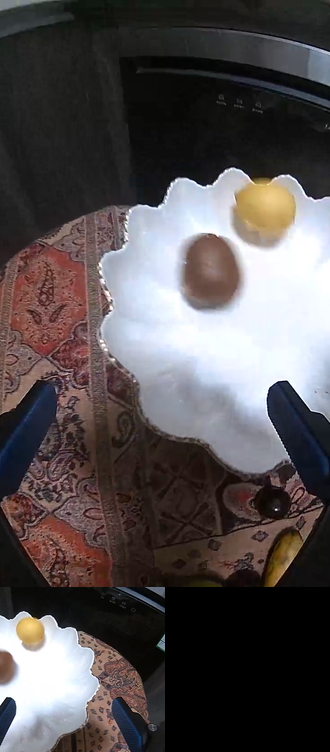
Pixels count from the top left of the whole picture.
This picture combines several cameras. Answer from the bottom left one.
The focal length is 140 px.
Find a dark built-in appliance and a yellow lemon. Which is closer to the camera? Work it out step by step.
Dark built-in appliance: at (95, 594), depth: about 32.5 cm
Yellow lemon: at (30, 632), depth: about 25.6 cm
Depths: 25.6 < 32.5
Answer: yellow lemon
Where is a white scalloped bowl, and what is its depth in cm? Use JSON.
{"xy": [61, 685], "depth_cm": 26.0}
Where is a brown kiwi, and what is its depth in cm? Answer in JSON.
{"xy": [0, 669], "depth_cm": 22.0}
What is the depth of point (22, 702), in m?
0.239
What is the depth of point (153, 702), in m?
0.443
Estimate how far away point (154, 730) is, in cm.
6.4
